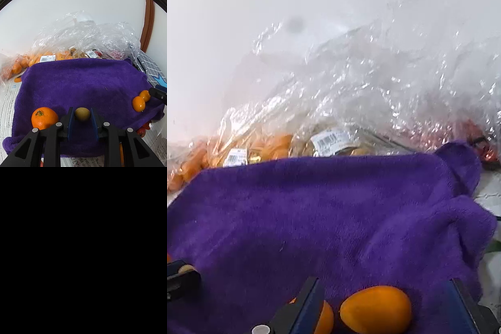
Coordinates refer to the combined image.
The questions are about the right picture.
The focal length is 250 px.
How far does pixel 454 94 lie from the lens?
229 millimetres

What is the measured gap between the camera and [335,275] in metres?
0.175

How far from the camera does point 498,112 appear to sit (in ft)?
0.650

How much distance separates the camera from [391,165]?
244mm

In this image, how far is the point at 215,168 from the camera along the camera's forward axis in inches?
13.01

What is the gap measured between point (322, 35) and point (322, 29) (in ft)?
0.035

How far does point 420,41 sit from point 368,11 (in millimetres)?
133

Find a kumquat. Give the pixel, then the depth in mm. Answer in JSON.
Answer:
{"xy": [376, 310], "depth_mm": 119}

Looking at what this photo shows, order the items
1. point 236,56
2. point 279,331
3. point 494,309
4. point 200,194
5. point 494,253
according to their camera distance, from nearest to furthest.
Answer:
point 279,331
point 494,309
point 494,253
point 200,194
point 236,56

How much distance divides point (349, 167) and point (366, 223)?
0.068 m

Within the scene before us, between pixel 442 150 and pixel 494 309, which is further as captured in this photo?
pixel 442 150

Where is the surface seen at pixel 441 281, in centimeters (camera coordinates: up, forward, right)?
(-6.4, 12.1, 6.0)

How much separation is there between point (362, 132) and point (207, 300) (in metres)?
0.240

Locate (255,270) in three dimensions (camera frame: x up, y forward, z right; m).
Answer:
(-0.086, 0.198, -0.071)

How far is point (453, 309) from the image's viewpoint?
0.080 metres

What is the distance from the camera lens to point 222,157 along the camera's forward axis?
1.309 feet

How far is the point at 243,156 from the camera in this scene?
36.2cm

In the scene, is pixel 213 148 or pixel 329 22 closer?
pixel 329 22
